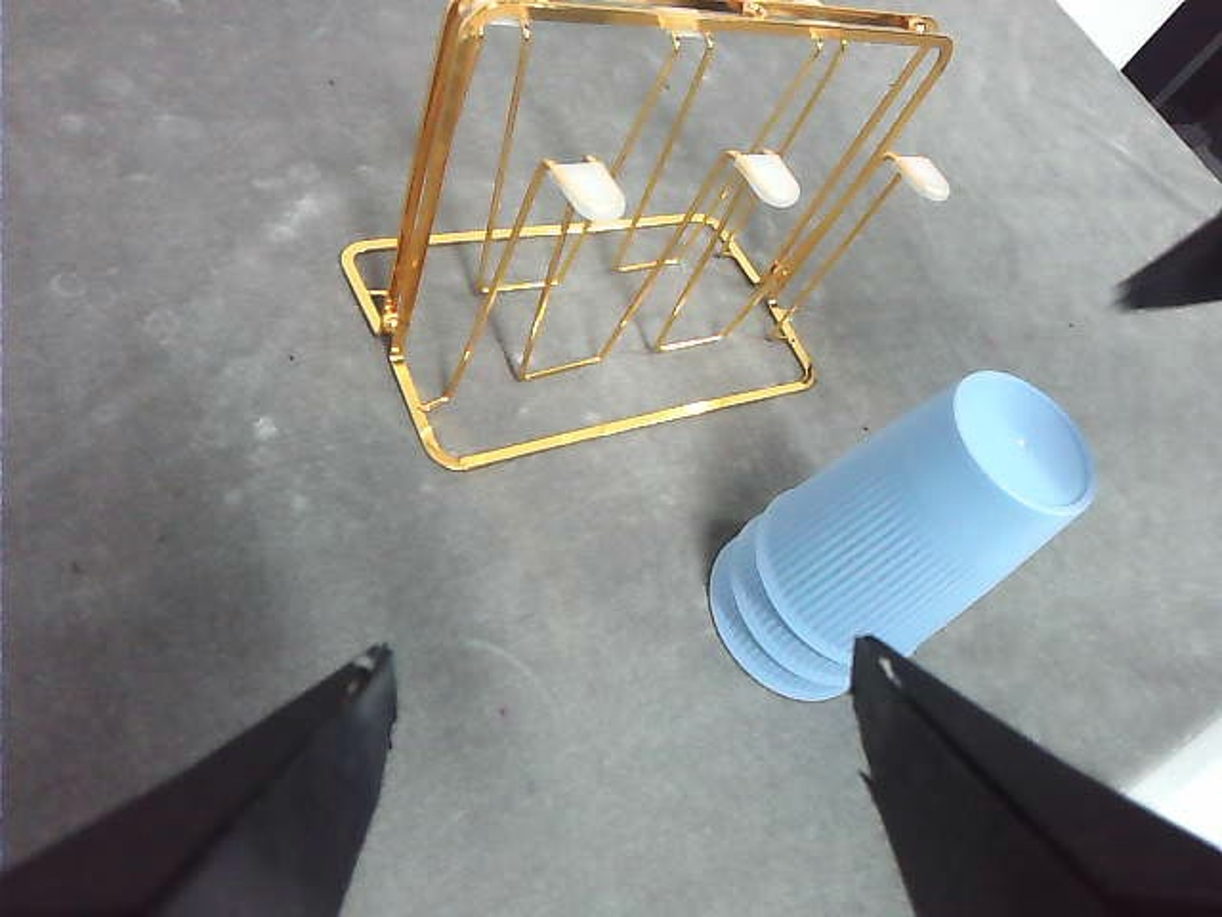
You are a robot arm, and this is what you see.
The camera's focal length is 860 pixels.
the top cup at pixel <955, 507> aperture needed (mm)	67
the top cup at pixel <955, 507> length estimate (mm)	128
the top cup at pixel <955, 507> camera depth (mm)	285
